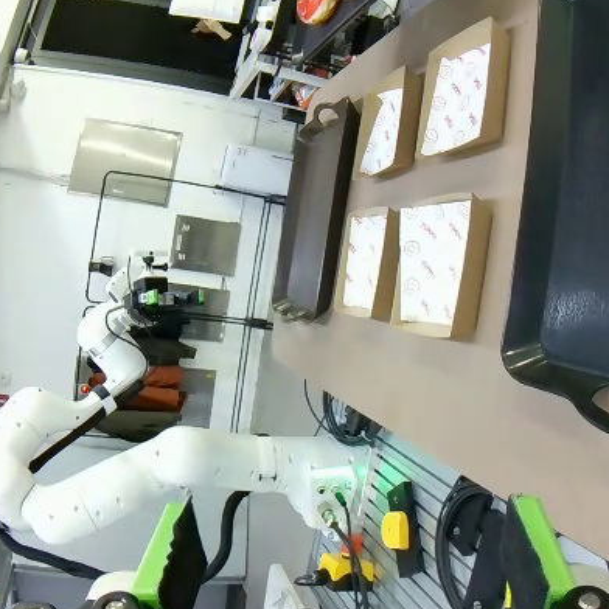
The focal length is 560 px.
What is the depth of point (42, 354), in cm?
372.2
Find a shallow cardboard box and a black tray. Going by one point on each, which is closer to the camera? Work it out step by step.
Shallow cardboard box: pixel (487, 30), depth ≈ 52.3 cm
Black tray: pixel (317, 135), depth ≈ 106.3 cm
Depths: 52.3 < 106.3
Closer to the camera: shallow cardboard box
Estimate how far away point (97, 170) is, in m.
3.711
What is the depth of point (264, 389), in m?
4.189
